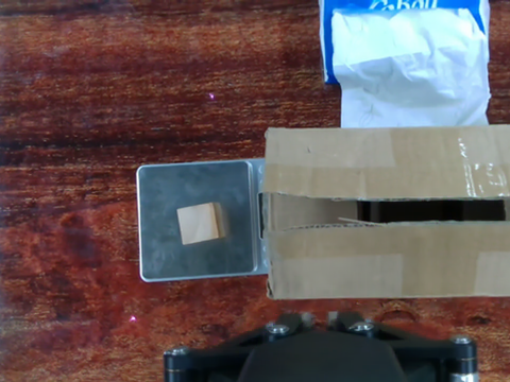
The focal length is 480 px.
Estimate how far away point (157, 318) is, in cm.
44.6
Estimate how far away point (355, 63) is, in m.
0.42
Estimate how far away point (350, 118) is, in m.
0.46
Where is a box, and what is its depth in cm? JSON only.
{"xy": [422, 211], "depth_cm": 30.2}
